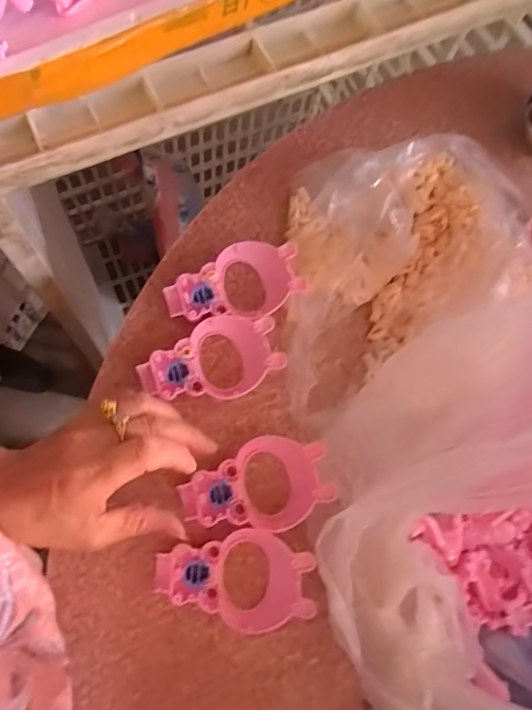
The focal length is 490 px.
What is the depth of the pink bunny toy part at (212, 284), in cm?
37.0
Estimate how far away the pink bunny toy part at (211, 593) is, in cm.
32.6
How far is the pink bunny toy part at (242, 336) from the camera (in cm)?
35.6
